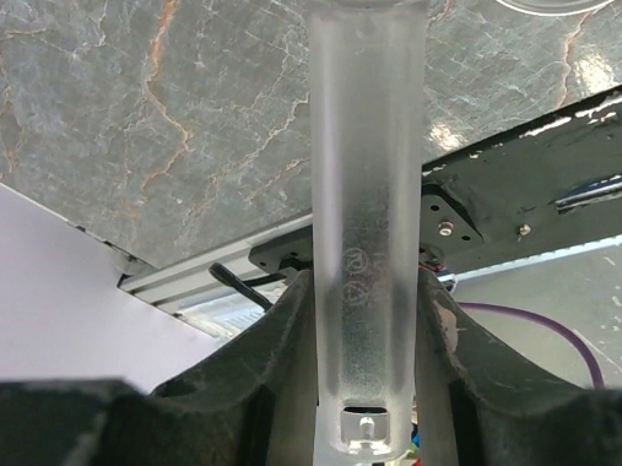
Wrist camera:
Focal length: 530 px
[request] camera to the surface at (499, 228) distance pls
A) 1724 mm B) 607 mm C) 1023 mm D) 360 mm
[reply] D
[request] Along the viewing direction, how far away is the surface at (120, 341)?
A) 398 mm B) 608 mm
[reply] B
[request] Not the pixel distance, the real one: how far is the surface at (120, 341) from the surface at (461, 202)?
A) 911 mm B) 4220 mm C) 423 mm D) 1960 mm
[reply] C
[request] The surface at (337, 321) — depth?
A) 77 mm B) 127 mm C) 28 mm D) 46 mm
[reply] B
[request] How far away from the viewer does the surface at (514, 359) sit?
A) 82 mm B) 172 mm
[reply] A
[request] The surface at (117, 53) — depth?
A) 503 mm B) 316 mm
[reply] B
